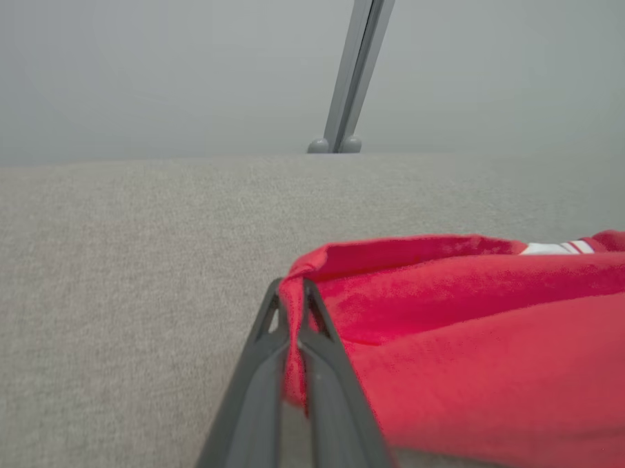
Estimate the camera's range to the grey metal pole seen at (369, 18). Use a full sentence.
Seen from the camera, the grey metal pole seen at (369, 18) lies at a depth of 50.0 centimeters.

